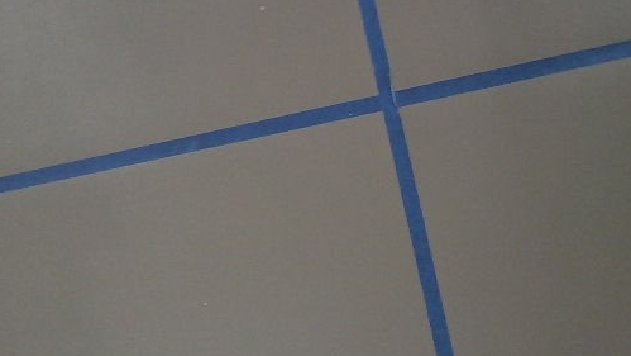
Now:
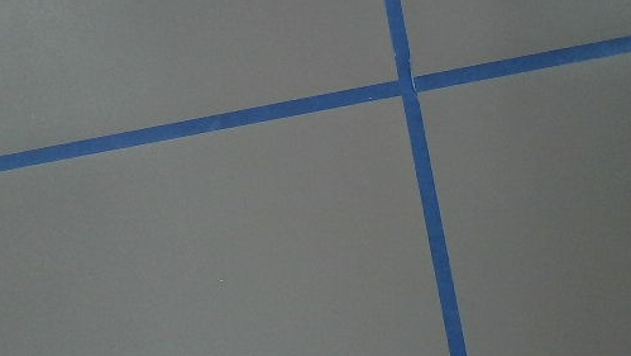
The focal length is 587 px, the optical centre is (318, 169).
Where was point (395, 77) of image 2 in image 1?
[375, 92]
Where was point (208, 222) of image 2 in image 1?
[189, 245]
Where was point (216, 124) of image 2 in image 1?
[194, 146]
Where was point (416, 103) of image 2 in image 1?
[397, 118]
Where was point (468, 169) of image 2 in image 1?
[452, 184]
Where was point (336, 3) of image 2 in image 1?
[313, 17]
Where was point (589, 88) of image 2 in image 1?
[576, 97]
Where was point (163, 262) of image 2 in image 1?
[145, 288]
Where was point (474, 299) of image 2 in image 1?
[462, 318]
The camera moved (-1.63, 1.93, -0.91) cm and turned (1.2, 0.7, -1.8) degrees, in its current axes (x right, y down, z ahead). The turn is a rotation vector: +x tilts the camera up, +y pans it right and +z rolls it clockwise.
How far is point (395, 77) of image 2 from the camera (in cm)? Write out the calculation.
In image 1: (375, 92)
Lens distortion: small
With the camera's turn undone = (375, 92) rotated by (-1.2, -0.7, 1.8) degrees = (370, 106)
Shift in y = 106 − 77 = 29 px
Pixels from centre = 106 − 169 = -63 px
Depth = (focal length × move down − pixels from centre × move ahead) / shift = (587 × 1.93 − (-63) × (-0.91)) / 29 = (1132.91 − 57.33) / 29 = 1075.58 / 29 = 37.1 cm
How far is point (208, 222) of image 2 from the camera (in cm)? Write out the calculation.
In image 1: (189, 245)
Lens distortion: small
With the camera's turn undone = (189, 245) rotated by (-1.2, -0.7, 1.8) degrees = (179, 254)
Shift in y = 254 − 222 = 32 px
Pixels from centre = 254 − 169 = 85 px
Depth = (focal length × move down − pixels from centre × move ahead) / shift = (587 × 1.93 − 85 × (-0.91)) / 32 = (1132.91 − (-77.35)) / 32 = 1210.26 / 32 = 37.8 cm
